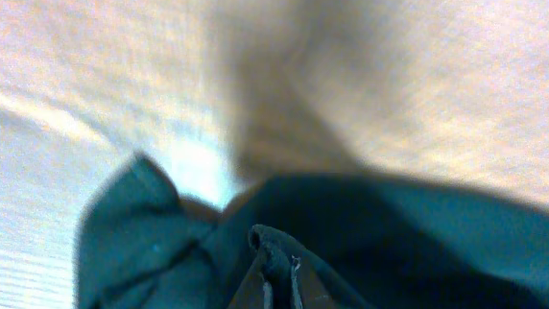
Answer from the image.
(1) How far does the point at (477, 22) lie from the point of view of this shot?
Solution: The point at (477, 22) sits about 7.2 in away.
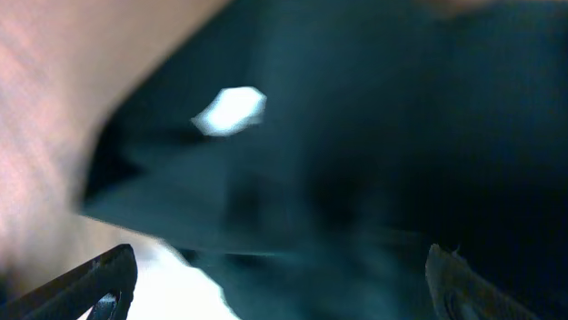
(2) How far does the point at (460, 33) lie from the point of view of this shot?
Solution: The point at (460, 33) sits about 6.5 in away.
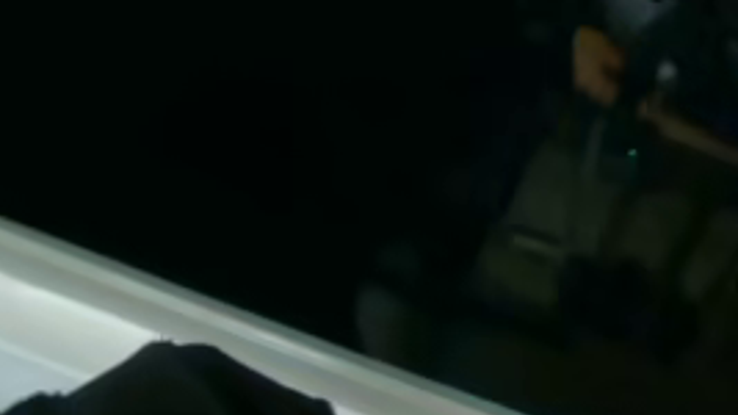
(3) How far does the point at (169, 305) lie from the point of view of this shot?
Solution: The point at (169, 305) sits about 16.0 in away.
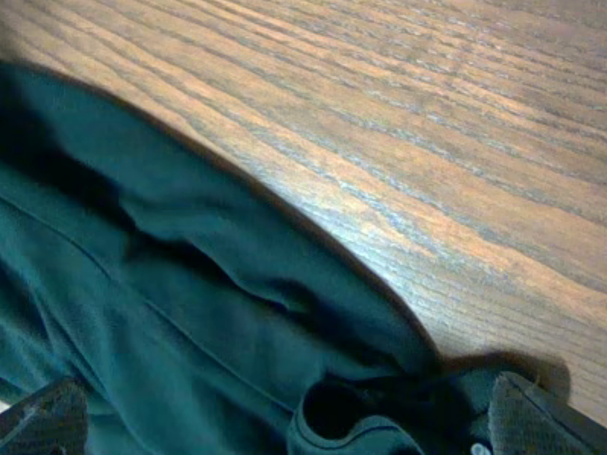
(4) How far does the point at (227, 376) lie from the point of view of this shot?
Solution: The point at (227, 376) sits about 10.9 in away.
